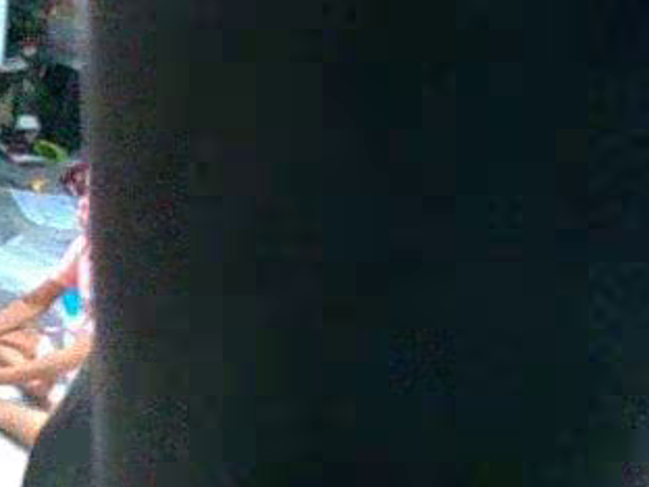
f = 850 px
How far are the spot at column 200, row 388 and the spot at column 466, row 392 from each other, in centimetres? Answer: 2.5 centimeters.
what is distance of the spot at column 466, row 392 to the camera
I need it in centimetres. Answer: 8.1 centimeters.
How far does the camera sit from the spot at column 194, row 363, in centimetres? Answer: 8.1 centimeters.
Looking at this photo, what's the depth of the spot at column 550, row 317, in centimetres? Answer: 7.9 centimeters.
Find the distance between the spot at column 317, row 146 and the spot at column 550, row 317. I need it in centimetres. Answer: 2.6 centimeters.
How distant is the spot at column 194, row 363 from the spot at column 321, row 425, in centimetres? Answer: 1.3 centimeters.
